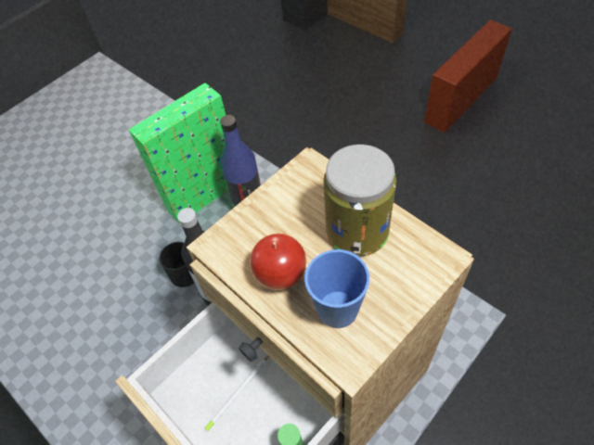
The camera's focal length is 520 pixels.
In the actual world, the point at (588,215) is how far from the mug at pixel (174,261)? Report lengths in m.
1.601 m.
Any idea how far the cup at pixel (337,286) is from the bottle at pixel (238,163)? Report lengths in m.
0.512 m.
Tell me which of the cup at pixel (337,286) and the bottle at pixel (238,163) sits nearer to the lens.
The cup.
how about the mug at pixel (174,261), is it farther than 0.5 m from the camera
Yes.
